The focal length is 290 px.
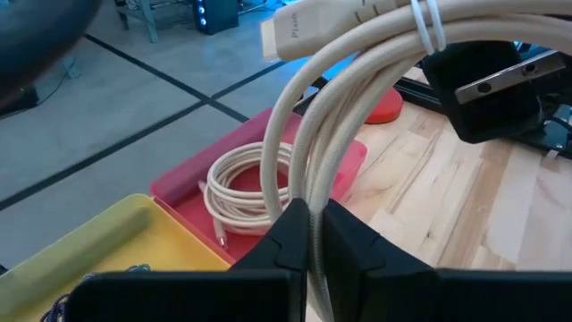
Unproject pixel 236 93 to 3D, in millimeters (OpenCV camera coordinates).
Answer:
(-419, -575, 2360)

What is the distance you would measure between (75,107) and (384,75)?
2.643m

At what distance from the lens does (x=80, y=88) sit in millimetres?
2354

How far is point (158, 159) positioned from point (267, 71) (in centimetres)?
138.5

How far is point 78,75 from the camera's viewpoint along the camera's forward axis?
252.2 centimetres

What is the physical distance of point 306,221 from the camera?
8.5 cm

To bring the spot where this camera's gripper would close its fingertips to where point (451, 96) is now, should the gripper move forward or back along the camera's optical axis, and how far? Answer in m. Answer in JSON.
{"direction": "forward", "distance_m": 0.063}

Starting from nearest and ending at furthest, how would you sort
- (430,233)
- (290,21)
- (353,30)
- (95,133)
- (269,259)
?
(269,259) → (353,30) → (290,21) → (430,233) → (95,133)

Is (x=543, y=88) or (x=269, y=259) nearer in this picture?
(x=269, y=259)

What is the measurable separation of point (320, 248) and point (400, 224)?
0.349 meters

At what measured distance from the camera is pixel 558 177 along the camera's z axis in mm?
481

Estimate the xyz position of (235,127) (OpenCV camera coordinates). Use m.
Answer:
(-0.363, -0.253, 2.010)

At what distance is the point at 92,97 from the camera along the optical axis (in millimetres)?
2267

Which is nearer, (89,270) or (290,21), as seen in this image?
(290,21)

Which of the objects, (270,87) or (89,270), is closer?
(89,270)

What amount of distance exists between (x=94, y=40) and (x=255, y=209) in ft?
12.262

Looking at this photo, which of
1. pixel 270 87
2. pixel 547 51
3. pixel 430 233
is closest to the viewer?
pixel 547 51

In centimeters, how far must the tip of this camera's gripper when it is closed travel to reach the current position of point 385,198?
36.1

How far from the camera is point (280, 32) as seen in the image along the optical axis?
4.31 inches

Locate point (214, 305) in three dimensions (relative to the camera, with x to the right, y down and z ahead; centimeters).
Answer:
(-0.9, 1.8, 3.6)

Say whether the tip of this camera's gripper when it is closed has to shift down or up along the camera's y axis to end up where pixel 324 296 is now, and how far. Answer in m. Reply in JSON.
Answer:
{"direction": "down", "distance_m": 0.026}

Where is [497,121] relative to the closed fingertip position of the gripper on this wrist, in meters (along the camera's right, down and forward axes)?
(0.114, -0.044, 0.060)

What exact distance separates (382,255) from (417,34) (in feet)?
0.204

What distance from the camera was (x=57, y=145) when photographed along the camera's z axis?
1829 millimetres

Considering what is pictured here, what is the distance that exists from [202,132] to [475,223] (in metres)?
1.793

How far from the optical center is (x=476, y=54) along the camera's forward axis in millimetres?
163

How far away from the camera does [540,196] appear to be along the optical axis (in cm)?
44.9
